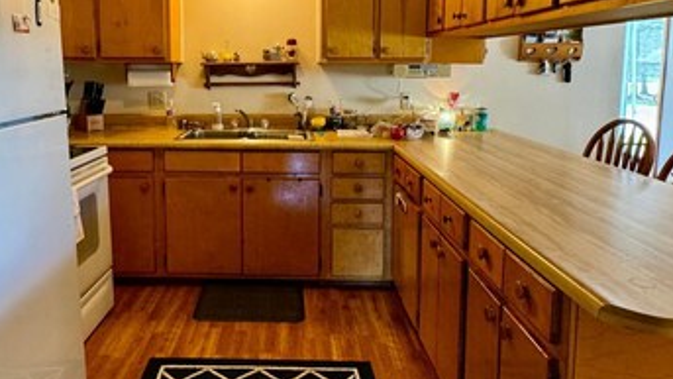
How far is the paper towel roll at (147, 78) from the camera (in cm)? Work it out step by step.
Edges: (126, 76), (173, 76)
True span ≈ 32.9 cm
Span in pixels = 173 - 126 = 47 px
Focal length ≈ 490 px
Depth = focal length · true span / span in pixels = 490 · 32.9 / 47 = 343.0 cm
